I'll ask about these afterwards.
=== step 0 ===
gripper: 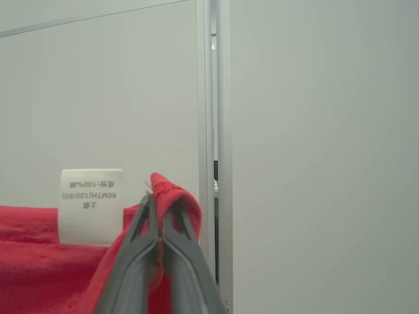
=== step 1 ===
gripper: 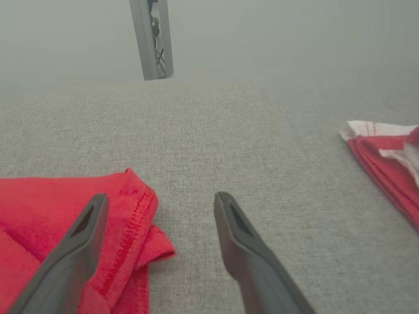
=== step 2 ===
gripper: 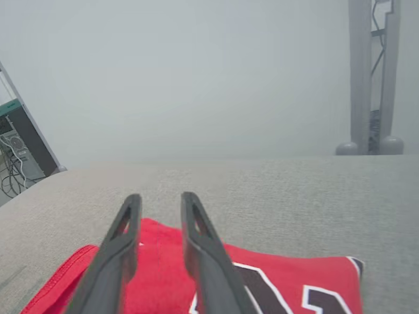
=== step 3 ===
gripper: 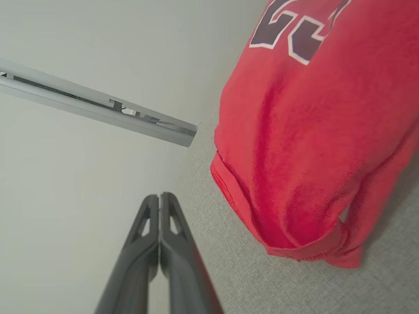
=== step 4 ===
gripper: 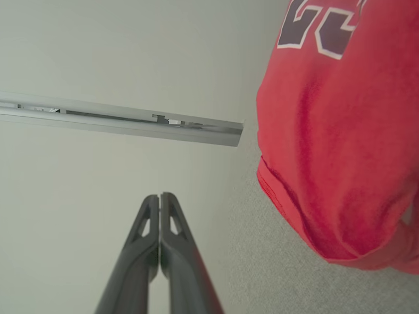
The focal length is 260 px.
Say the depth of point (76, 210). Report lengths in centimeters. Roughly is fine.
80 cm.
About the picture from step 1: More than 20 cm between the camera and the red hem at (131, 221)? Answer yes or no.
No.
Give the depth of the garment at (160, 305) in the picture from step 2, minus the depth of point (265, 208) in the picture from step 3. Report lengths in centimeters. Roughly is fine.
-4 cm.
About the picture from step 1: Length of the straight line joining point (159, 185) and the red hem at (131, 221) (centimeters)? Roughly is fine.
4 cm.
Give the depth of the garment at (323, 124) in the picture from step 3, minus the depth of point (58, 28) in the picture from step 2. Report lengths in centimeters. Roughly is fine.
-53 cm.
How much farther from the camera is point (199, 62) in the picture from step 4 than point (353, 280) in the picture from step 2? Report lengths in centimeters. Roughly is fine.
51 cm.
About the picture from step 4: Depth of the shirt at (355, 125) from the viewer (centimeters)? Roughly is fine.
17 cm.
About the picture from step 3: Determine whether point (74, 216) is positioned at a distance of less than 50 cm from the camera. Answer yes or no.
No.
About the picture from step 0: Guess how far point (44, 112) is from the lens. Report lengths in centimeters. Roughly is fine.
75 cm.
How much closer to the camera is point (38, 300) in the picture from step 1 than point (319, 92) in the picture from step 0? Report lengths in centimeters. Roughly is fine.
60 cm.
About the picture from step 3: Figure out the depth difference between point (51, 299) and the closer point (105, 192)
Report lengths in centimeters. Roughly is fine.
14 cm.
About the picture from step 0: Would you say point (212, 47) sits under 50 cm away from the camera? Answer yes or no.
No.
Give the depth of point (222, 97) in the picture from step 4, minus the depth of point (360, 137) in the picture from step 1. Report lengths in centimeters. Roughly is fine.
54 cm.
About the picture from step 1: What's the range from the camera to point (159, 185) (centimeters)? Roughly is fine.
17 cm.
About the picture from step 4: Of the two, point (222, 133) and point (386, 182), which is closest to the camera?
Point (386, 182).
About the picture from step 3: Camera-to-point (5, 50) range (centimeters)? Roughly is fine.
55 cm.
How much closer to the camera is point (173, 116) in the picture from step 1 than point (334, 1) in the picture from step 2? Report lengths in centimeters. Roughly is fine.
28 cm.
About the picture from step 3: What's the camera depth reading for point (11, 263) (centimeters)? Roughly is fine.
80 cm.
